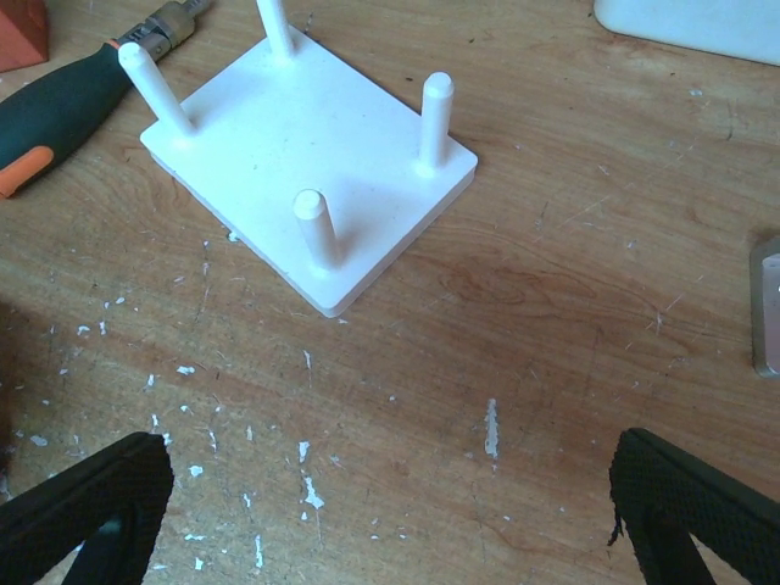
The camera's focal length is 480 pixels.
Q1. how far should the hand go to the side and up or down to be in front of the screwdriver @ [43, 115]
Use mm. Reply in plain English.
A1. I'd say 196 mm to the left and 42 mm up.

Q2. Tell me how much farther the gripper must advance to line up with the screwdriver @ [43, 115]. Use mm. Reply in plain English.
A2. 203 mm from the fingertips.

